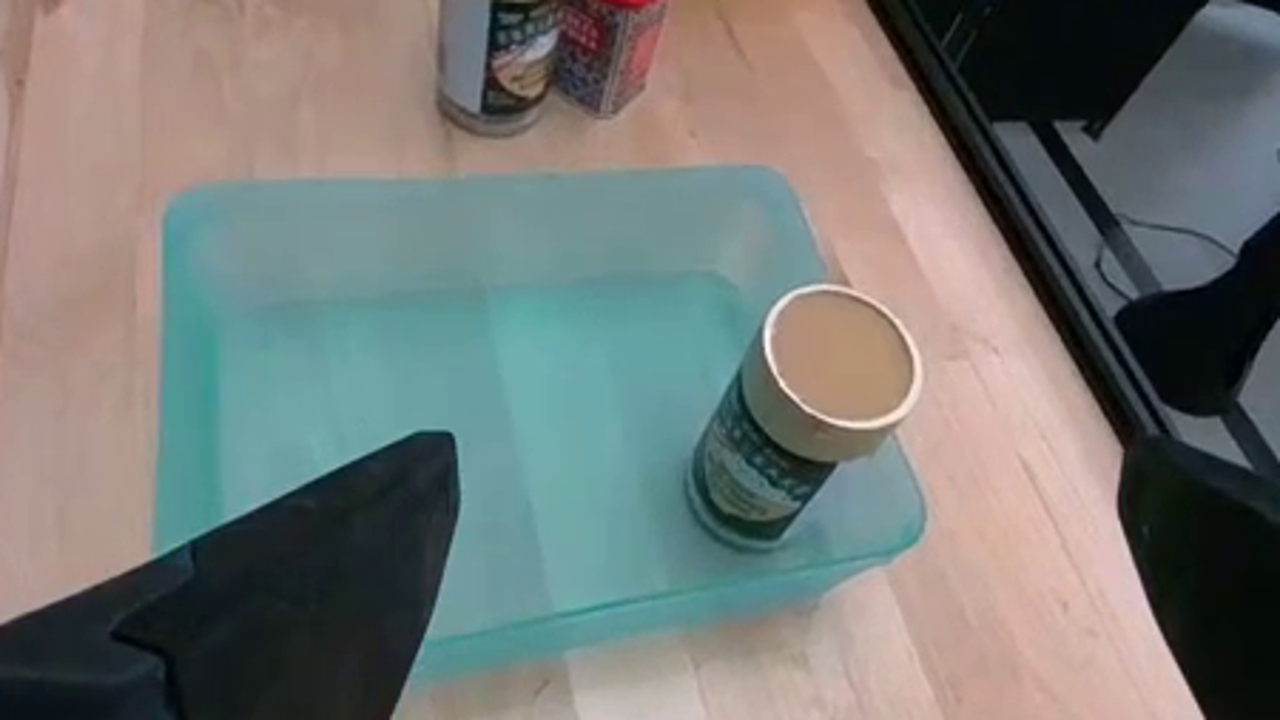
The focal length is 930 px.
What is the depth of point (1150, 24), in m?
1.798
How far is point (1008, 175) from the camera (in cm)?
54.6
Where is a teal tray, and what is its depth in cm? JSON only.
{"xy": [521, 314], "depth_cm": 42.1}
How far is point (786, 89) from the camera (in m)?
0.564
